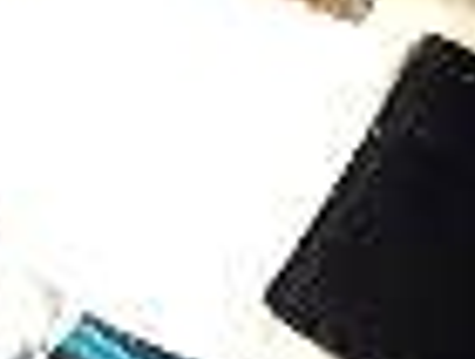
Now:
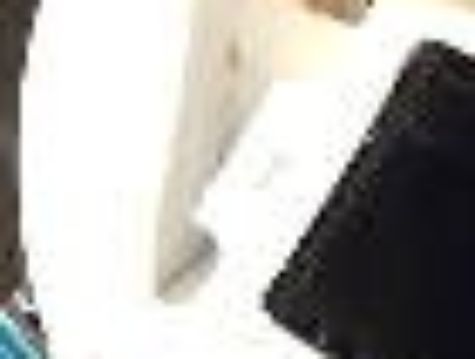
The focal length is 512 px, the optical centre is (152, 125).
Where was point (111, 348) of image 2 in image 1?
out of view
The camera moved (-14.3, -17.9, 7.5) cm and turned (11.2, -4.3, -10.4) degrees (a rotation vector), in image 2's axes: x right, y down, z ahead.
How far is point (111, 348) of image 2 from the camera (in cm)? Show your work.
In image 1: out of view, so can't triangulate
Estimated depth ≈ 44.1 cm
